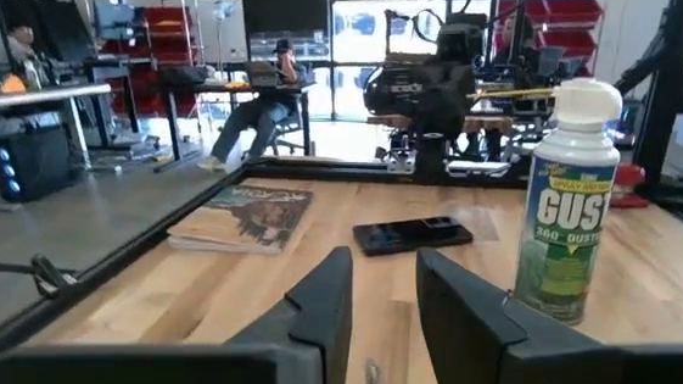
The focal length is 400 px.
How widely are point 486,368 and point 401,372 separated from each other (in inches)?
10.71

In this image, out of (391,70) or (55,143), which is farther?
(55,143)

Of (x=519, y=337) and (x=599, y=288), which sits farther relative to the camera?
(x=599, y=288)

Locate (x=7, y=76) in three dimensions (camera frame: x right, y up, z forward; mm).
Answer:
(-2666, 924, 3218)

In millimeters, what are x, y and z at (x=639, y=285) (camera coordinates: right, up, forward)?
(319, -100, 407)

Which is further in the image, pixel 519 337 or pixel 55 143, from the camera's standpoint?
pixel 55 143

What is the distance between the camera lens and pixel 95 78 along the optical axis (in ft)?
13.403

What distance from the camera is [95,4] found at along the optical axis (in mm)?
3934

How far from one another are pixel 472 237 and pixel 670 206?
0.382m

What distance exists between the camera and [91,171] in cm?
400.2

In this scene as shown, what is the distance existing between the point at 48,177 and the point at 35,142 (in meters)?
0.313

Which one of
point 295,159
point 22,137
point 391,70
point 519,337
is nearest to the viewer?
point 519,337

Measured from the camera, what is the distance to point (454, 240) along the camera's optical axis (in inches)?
20.00

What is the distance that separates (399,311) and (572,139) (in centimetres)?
21.7

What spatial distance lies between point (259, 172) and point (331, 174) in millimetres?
150

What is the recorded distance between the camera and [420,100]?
1.883ft

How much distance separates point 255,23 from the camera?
3683mm

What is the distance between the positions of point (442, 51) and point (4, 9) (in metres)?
4.504

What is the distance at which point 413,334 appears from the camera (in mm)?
350

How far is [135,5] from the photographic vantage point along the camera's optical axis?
3.955 m

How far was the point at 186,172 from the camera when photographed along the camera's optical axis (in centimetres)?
397.5

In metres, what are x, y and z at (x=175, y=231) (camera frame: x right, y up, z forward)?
(-0.222, -0.053, 0.533)

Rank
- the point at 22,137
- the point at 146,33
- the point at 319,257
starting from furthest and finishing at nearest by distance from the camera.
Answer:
the point at 146,33 > the point at 22,137 > the point at 319,257
